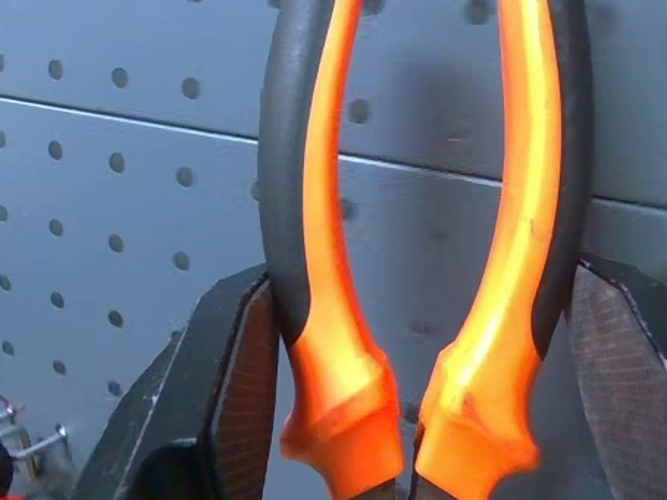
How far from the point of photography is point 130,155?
7.14 inches

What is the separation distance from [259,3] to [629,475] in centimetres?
13.5

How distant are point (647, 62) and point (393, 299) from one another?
8.2 cm

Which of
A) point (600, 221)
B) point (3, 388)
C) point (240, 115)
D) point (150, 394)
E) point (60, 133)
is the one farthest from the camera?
point (3, 388)

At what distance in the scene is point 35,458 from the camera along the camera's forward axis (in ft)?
0.77

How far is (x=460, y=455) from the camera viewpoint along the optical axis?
8.4cm

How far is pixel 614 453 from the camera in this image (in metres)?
0.08

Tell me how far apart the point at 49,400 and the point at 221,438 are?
18.7 centimetres

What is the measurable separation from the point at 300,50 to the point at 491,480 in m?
0.07

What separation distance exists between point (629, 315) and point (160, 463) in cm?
5.9

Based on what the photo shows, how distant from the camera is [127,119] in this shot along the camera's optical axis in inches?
7.06

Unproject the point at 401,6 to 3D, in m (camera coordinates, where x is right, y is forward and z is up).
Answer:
(0.017, 0.137, 0.059)

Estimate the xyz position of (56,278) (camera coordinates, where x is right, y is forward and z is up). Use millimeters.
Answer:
(-96, 208, -10)

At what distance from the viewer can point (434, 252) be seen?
5.77 inches

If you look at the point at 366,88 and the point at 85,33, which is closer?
the point at 366,88

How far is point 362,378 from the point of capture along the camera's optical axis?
8.4 cm

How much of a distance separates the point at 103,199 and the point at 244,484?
0.462ft

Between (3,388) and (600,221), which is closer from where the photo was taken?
(600,221)

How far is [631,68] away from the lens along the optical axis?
0.12 meters

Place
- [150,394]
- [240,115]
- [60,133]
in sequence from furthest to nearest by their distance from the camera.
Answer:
[60,133] → [240,115] → [150,394]

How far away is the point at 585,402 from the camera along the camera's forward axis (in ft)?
0.28

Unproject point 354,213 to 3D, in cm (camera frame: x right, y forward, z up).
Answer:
(0.6, 15.4, 1.0)

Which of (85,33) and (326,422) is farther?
(85,33)
